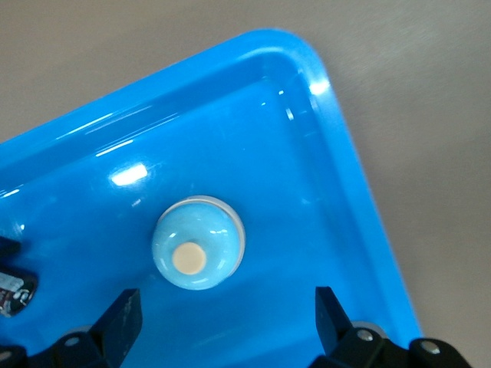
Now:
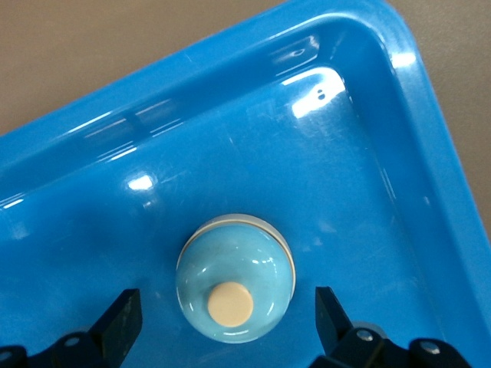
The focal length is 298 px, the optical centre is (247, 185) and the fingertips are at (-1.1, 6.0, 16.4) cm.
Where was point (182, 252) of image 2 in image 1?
[157, 224]
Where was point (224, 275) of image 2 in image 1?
[185, 238]
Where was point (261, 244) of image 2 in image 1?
[216, 217]
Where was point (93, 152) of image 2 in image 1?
[92, 145]
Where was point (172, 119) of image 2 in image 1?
[156, 119]
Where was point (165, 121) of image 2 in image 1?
[151, 121]
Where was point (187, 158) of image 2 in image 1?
[164, 151]
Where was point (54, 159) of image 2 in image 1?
[59, 152]
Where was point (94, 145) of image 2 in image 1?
[92, 141]
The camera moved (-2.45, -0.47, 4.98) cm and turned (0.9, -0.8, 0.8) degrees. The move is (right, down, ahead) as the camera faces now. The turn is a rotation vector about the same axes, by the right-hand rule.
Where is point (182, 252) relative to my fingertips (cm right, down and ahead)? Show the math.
Match in image 1: (157, 224)
Lens distortion: small
Without the rotation = (157, 224) rotated by (-0.9, 0.8, -0.8) degrees = (162, 230)
Parallax in y = 230 − 252 = -22 px
Pixels from centre = 230 − 185 = 45 px
Depth = (focal length × move down − pixels from centre × move ahead) ÷ parallax = (298 × (-0.47) − 45 × 4.98) ÷ (-22) = (-140.06 − 224.1) ÷ (-22) = -364.16 ÷ (-22) = 16.6 cm
Right of the camera = (x − centre x) × depth ÷ focal length = (182 − 247) × 16.6 ÷ 298 = -3.6 cm
Down from the camera = (y − centre y) × depth ÷ focal length = (252 − 185) × 16.6 ÷ 298 = 3.7 cm
Offset = (right, down, depth) − fingertips = (-3.6, 3.7, 16.6) − (-1.1, 6.0, 16.4) = (-2.5, -2.3, 0.2) cm
If I closed now, would that point be between the fingertips? no
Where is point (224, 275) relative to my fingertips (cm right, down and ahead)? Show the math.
Match in image 1: (185, 238)
Lens distortion: small
Without the rotation = (185, 238) rotated by (-0.9, 0.8, -0.8) degrees = (190, 244)
Parallax in x = 190 − 224 = -34 px
Pixels from centre = 190 − 247 = -57 px
Depth = (focal length × move right − pixels from centre × move ahead) ÷ parallax = (298 × (-2.45) − (-57) × 4.98) ÷ (-34) = (-730.1 − (-283.86)) ÷ (-34) = -446.24 ÷ (-34) = 13.1 cm
Right of the camera = (x − centre x) × depth ÷ focal length = (224 − 247) × 13.1 ÷ 298 = -1.0 cm
Down from the camera = (y − centre y) × depth ÷ focal length = (275 − 185) × 13.1 ÷ 298 = 4.0 cm
Offset = (right, down, depth) − fingertips = (-1.0, 4.0, 13.1) − (-1.1, 6.0, 16.4) = (0.1, -2.0, -3.3) cm
If I closed now, would that point be between the fingertips? no
